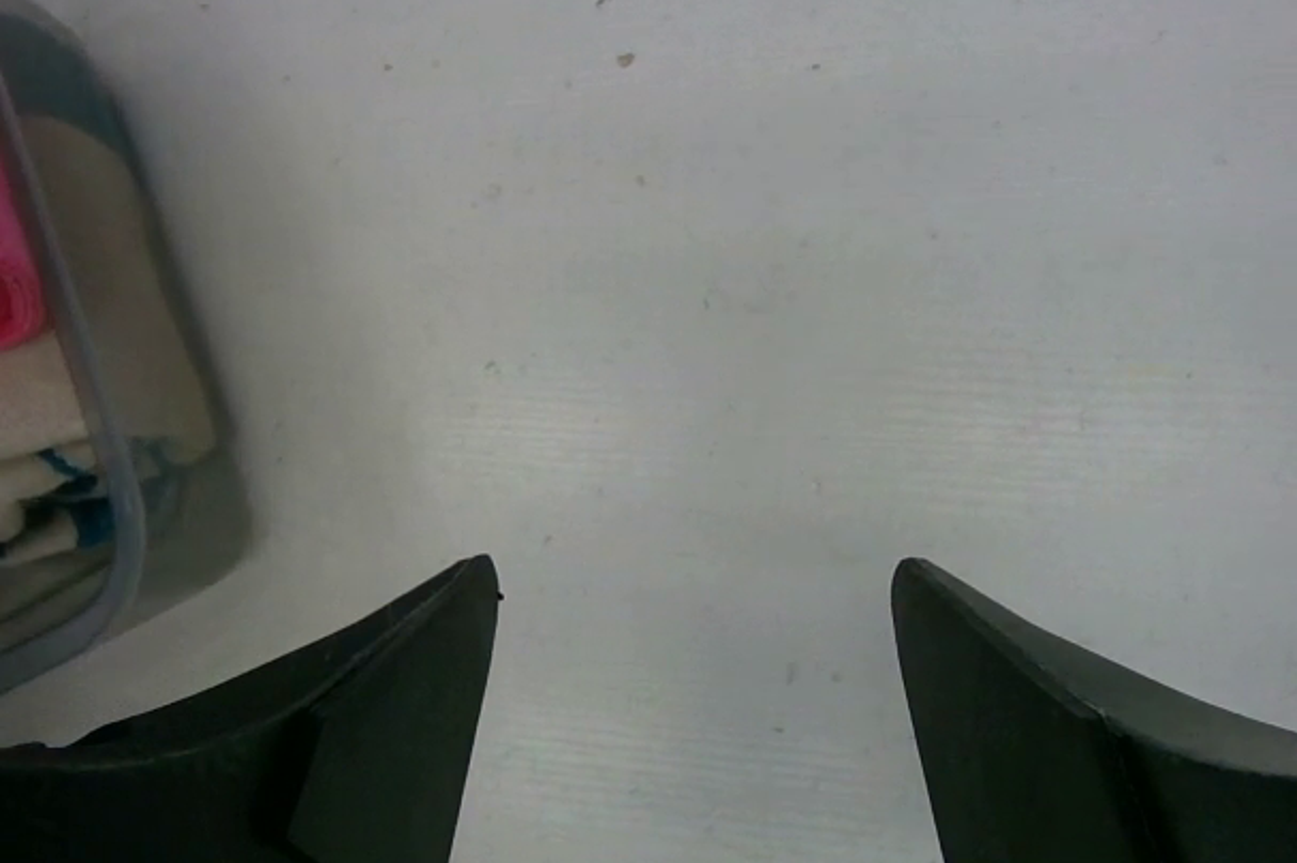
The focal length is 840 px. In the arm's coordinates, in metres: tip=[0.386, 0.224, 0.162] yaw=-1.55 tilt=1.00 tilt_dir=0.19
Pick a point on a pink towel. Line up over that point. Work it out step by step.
Pink towel: pixel (22, 293)
Going straight down, the gripper lands at: (806, 572)
Offset right in the picture ≈ -0.220 m
Offset up in the picture ≈ 0.085 m
Picture right, in the arm's axes = (cos(yaw), sin(yaw)) = (cos(-1.55), sin(-1.55)) = (0.021, -1.000)
Picture up, in the arm's axes = (-sin(yaw), cos(yaw)) = (1.000, 0.021)
Move = offset right · picture right + offset up · picture up = -0.220 · (0.021, -1.000) + 0.085 · (1.000, 0.021) = (0.080, 0.222) m
New position = tip + move = (0.386, 0.224) + (0.080, 0.222) = (0.466, 0.446) m
Length of the move = √(0.080² + 0.222²) = 0.236 m
Lined up before moving (within 0.02 m)? 0.236 ≥ 0.02, so no
